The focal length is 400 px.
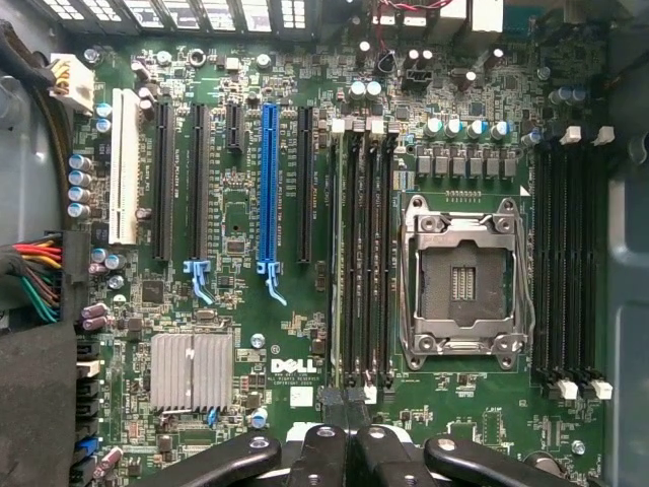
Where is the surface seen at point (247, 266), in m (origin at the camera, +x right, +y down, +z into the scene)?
(-0.045, 0.011, 0.237)

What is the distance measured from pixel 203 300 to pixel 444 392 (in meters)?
0.155

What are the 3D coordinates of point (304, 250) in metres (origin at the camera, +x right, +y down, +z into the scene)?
(-0.011, 0.001, 0.234)

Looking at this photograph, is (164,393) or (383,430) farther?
(164,393)

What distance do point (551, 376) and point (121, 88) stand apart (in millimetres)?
305

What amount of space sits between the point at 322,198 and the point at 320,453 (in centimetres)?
16.9

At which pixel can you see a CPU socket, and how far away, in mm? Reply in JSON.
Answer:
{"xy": [462, 275], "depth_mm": 240}

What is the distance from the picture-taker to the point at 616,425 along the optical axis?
23.8 cm

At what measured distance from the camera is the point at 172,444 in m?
0.233

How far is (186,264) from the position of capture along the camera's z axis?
8.70 inches

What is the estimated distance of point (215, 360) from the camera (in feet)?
0.749

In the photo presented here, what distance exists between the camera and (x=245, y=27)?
228 mm

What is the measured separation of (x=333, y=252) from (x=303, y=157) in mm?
58

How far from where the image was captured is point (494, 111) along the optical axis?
0.244 m

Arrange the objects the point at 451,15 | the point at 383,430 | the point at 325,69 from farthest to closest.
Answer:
the point at 325,69 → the point at 451,15 → the point at 383,430

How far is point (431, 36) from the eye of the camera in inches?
9.19

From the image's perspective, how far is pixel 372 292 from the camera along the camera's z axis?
0.236 metres
